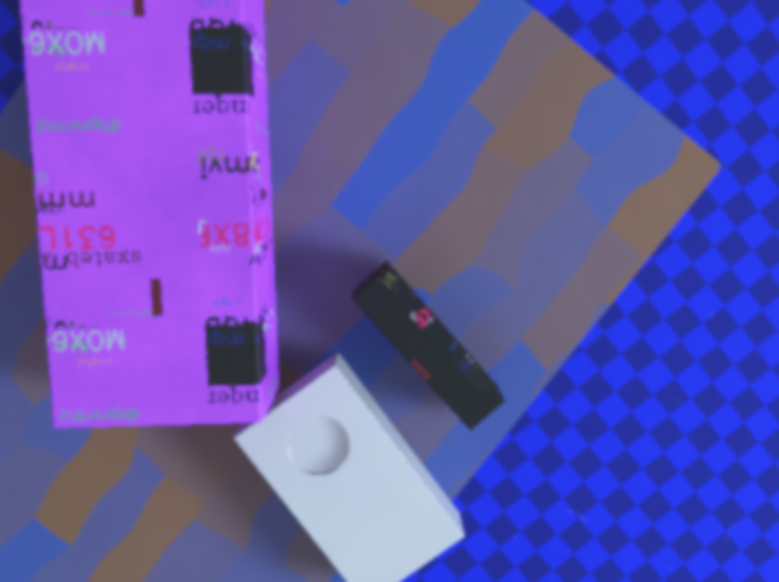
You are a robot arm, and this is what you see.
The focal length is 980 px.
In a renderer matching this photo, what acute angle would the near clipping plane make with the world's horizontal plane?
7 deg
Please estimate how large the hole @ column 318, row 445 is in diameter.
1.1 inches
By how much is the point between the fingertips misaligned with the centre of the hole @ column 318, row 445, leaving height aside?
3.0 inches
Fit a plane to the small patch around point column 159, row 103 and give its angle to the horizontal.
0 deg
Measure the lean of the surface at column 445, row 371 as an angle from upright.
90 deg
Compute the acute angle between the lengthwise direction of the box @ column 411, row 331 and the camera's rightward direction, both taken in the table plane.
49 deg
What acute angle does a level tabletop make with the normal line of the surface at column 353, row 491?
90 deg
